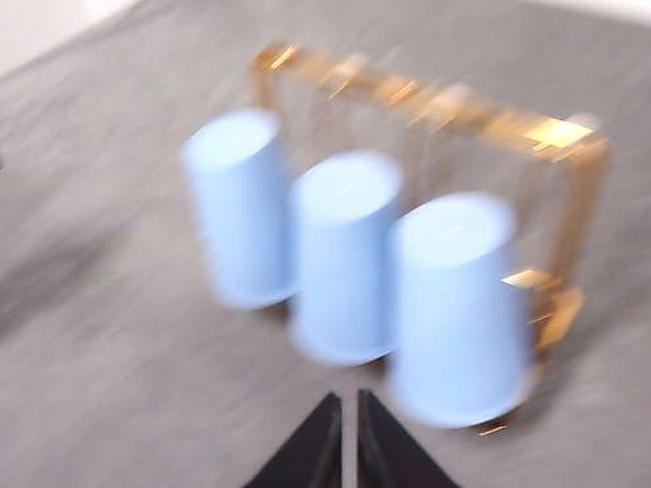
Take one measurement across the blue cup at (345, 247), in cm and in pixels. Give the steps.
Physical span ≈ 12.7 cm
Opposite edges: (344, 364), (347, 152)
Span in the image = √((347 - 344)² + (364 - 152)²) = 212 px
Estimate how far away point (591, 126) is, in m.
0.563
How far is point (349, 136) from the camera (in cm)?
60.1
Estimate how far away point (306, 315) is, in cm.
35.8
